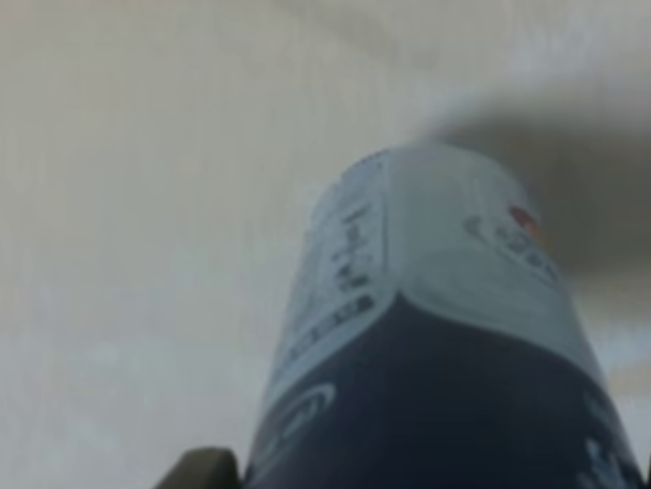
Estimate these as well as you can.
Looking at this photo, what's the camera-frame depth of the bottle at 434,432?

96 millimetres

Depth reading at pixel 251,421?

282 millimetres

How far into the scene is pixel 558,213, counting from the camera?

253 millimetres

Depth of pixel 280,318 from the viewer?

271 millimetres

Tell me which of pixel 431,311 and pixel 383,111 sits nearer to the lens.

pixel 431,311

